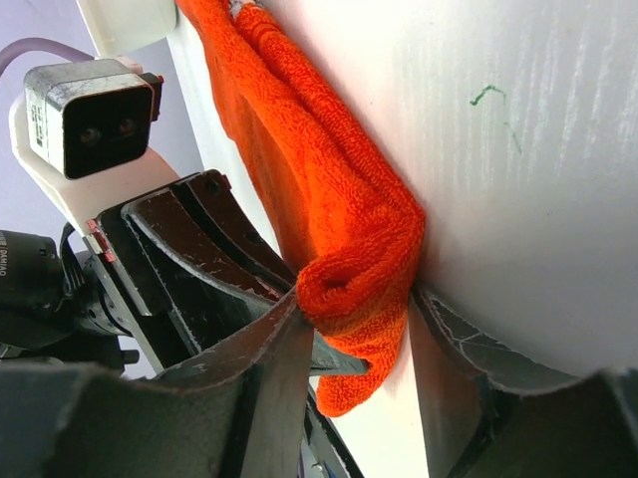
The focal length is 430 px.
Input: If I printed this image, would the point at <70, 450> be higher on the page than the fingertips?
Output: No
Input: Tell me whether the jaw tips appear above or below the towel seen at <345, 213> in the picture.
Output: Below
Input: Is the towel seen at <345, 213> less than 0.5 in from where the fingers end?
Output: No
